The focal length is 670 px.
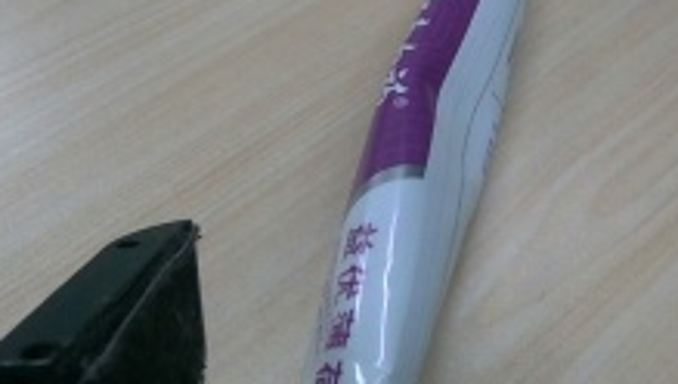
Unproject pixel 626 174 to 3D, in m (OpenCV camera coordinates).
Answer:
(0.082, -0.005, 0.183)

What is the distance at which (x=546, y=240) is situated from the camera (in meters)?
0.17

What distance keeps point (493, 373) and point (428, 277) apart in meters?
0.03

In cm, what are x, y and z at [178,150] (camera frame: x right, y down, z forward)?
(-4.5, -1.2, 19.7)

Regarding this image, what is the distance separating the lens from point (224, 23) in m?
0.23

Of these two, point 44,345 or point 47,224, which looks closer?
point 44,345

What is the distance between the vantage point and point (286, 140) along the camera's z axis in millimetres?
197

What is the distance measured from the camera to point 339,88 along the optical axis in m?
0.21

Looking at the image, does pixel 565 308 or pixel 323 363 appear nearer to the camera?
pixel 323 363

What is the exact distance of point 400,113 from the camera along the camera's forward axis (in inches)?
6.31

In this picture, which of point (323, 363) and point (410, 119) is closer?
point (323, 363)

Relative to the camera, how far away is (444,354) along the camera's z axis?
0.498ft

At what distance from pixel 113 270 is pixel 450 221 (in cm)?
8.6

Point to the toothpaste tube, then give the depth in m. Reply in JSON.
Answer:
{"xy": [413, 221], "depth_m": 0.140}

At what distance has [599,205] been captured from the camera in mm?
176

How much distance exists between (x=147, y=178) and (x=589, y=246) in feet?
0.40

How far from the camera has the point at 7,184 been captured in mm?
192

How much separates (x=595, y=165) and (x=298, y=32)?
10.7 cm
